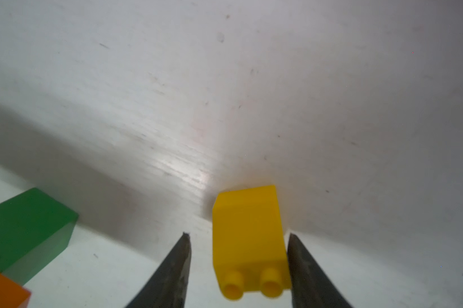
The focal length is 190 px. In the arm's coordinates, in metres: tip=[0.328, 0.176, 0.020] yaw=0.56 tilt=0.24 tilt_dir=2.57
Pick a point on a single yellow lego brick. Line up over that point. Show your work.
Single yellow lego brick: pixel (247, 233)
Spot straight below the gripper: (236, 246)
Error right in the image ≈ 0.006 m
Error up in the image ≈ 0.016 m
Image right, in the arm's axes = (cos(yaw), sin(yaw)) = (cos(0.56), sin(0.56)) = (0.847, 0.531)
Image up, in the arm's axes = (-sin(yaw), cos(yaw)) = (-0.531, 0.847)
Move = error right * image right + error up * image up = 0.006 * (0.847, 0.531) + 0.016 * (-0.531, 0.847) = (-0.003, 0.017) m
Goal = tip + move = (0.328, 0.176) + (-0.003, 0.017) = (0.325, 0.193) m
Distance to move = sqrt((-0.003)^2 + 0.017^2) = 0.017 m
Lined up already (within 0.02 m)? 0.017 < 0.02, so yes
